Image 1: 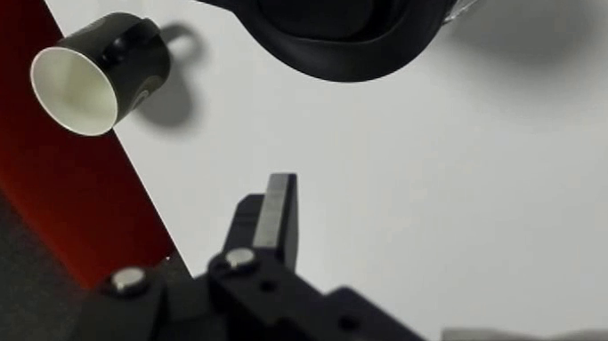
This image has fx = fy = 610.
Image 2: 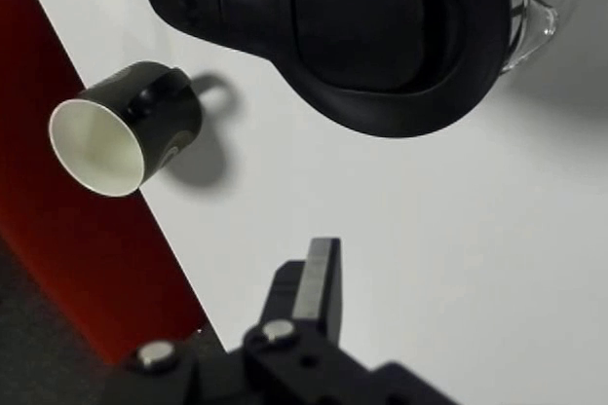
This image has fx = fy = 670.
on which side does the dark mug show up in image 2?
left
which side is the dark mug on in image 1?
left
